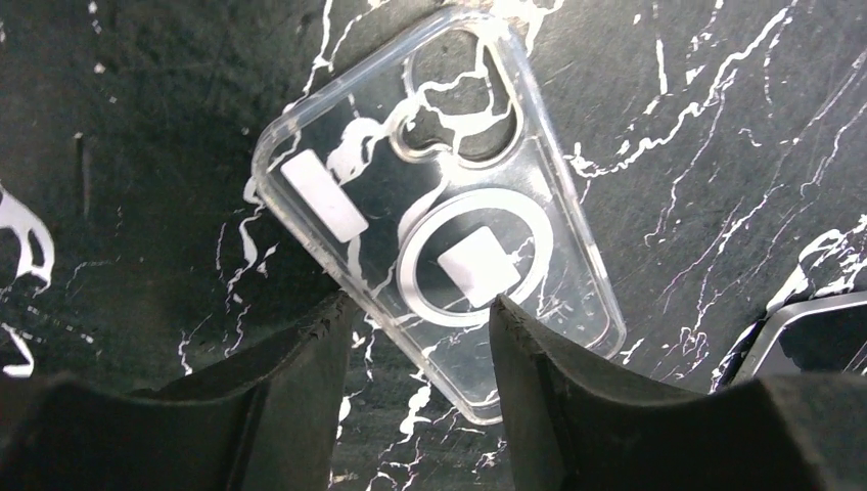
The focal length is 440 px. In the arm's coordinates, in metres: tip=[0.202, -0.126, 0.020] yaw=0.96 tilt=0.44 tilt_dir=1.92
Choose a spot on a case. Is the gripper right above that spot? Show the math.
Case: at (435, 229)
Spot straight below the gripper: (414, 292)
Offset right in the image ~ 0.006 m
Offset up in the image ~ 0.024 m
Image right, in the arm's axes = (cos(yaw), sin(yaw)) = (cos(0.96), sin(0.96)) = (0.574, 0.819)
Image up, in the arm's axes = (-sin(yaw), cos(yaw)) = (-0.819, 0.574)
Move = offset right * image right + offset up * image up = 0.006 * (0.574, 0.819) + 0.024 * (-0.819, 0.574) = (-0.016, 0.019) m
Target = tip + move = (0.202, -0.126) + (-0.016, 0.019) = (0.186, -0.107) m
Length of the move = sqrt((-0.016)**2 + 0.019**2) = 0.025 m
Lined up (within 0.02 m)? 0.025 >= 0.02, so no
